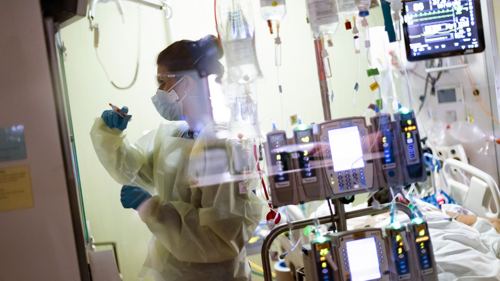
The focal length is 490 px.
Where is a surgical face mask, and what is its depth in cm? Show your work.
Location: (169, 103)
Endpoints: (163, 90), (176, 120)
Apparent size = sqrt((176 - 163)**2 + (120 - 90)**2) = 33 px
True size ~ 13.2 cm
Depth = focal length * true size / apparent size = 490 * 13.2 / 33 = 196.0 cm
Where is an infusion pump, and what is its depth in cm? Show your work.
Location: (344, 158)
Endpoints: (267, 171), (420, 144)
Apparent size = sqrt((420 - 267)**2 + (171 - 144)**2) = 155 px
True size ~ 54.3 cm
Depth = focal length * true size / apparent size = 490 * 54.3 / 155 = 171.7 cm
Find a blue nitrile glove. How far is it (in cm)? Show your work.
Location: (133, 196)
Endpoints: (120, 198), (151, 196)
Apparent size = sqrt((151 - 120)**2 + (198 - 196)**2) = 31 px
True size ~ 11.8 cm
Depth = focal length * true size / apparent size = 490 * 11.8 / 31 = 186.5 cm
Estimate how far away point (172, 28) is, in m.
2.292
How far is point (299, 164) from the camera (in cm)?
169.0
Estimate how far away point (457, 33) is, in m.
1.967
